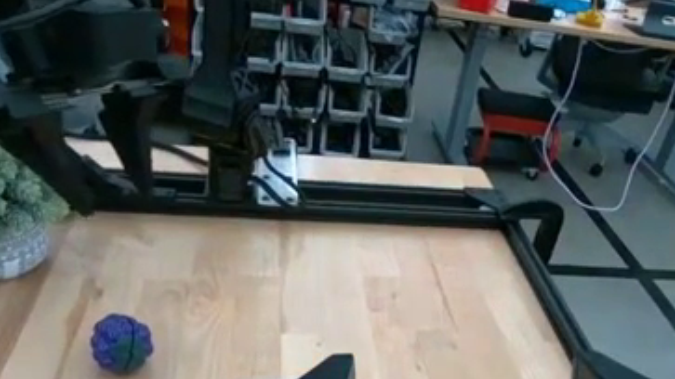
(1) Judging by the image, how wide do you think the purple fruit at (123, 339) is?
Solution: 2.0 inches.
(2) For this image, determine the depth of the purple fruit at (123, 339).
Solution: 20.1 inches.
